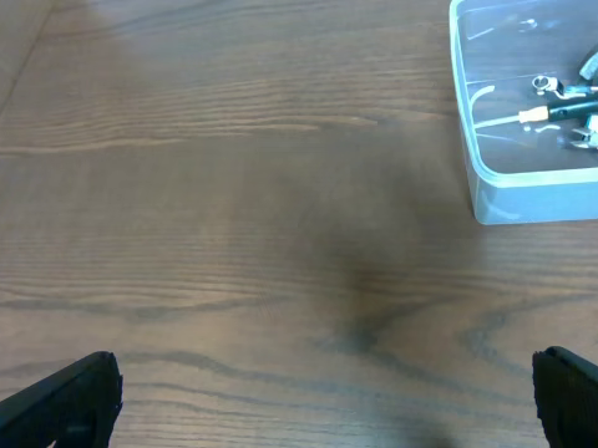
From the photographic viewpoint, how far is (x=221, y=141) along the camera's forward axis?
1.492ft

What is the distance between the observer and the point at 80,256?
439 mm

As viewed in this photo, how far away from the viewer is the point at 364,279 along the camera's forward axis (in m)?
0.344

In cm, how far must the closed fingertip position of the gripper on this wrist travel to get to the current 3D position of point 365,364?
23.7

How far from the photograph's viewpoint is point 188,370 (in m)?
0.354

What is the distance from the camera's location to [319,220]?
0.380 metres

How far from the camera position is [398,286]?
333 millimetres

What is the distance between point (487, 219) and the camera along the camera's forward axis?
1.035 ft

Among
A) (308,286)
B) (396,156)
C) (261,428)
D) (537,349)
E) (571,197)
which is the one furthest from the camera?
(396,156)

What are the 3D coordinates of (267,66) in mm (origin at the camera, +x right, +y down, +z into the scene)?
(-36, -188, 487)

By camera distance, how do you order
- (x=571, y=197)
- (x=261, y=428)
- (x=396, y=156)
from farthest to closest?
(x=396, y=156) → (x=261, y=428) → (x=571, y=197)

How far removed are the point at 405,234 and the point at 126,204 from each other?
11.69 inches

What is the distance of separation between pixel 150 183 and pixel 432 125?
305 millimetres

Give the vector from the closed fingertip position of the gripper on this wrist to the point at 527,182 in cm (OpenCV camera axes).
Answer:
(13.5, -6.0, 14.5)

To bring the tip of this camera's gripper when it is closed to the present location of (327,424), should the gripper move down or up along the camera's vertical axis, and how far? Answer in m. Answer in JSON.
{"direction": "down", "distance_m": 0.119}

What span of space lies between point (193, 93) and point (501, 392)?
1.469 feet

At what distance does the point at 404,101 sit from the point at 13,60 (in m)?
0.554

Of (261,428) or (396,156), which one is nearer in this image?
(261,428)

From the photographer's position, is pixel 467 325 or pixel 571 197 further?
pixel 467 325

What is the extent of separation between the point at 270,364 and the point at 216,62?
371 mm

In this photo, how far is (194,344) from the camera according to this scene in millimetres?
363

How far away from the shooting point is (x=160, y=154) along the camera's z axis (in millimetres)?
471

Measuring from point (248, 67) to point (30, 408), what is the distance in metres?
0.476

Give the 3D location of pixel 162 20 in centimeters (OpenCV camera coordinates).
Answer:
(-18.8, -28.4, 58.3)

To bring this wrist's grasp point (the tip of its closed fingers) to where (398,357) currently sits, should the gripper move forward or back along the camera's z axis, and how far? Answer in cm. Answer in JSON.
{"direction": "forward", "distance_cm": 21.5}

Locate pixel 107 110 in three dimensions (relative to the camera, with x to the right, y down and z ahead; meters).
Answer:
(-0.236, -0.142, 0.528)
